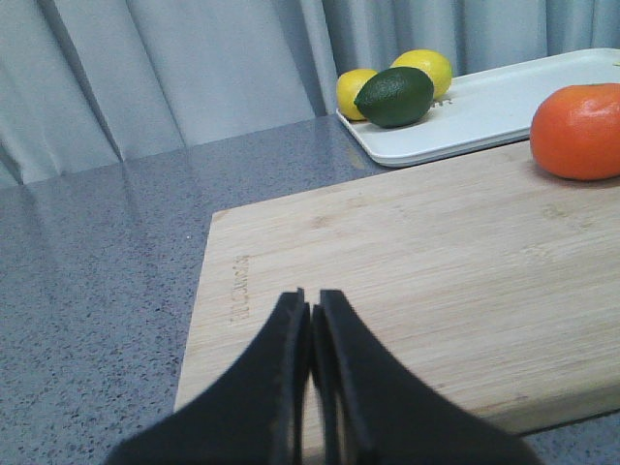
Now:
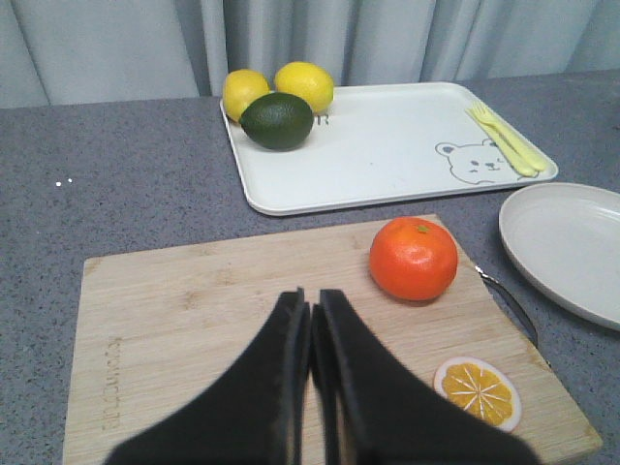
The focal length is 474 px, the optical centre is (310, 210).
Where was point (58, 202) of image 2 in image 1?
[191, 195]
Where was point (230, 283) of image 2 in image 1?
[363, 205]
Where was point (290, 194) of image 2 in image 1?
[420, 149]
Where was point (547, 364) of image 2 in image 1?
out of view
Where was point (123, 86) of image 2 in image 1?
[246, 119]
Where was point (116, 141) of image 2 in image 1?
[242, 154]
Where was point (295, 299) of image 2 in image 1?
on the gripper
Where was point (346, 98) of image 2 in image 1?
[467, 86]
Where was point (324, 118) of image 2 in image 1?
[446, 101]
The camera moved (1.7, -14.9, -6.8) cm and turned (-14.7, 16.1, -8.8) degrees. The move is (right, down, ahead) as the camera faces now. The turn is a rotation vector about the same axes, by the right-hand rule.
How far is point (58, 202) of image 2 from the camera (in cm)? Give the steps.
Same point in image 1: (191, 195)
Lens distortion: small
Corrected for the turn = (191, 195) rotated by (14.7, -16.1, 8.8) degrees = (38, 26)
Parallax in y = 26 − 202 = -176 px
Pixels from centre = 26 − 210 = -184 px
Depth = (focal length × move down − pixels from centre × move ahead) ÷ parallax = (474 × (-14.9) − (-184) × (-6.8)) ÷ (-176) = (-7062.6 − 1251.2) ÷ (-176) = -8313.8 ÷ (-176) = 47.2 cm
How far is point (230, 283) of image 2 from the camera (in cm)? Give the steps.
Same point in image 1: (363, 205)
Lens distortion: small
Corrected for the turn = (363, 205) rotated by (14.7, -16.1, 8.8) degrees = (238, 77)
Parallax in y = 77 − 283 = -206 px
Pixels from centre = 77 − 210 = -133 px
Depth = (focal length × move down − pixels from centre × move ahead) ÷ parallax = (474 × (-14.9) − (-133) × (-6.8)) ÷ (-206) = (-7062.6 − 904.4) ÷ (-206) = -7967 ÷ (-206) = 38.7 cm
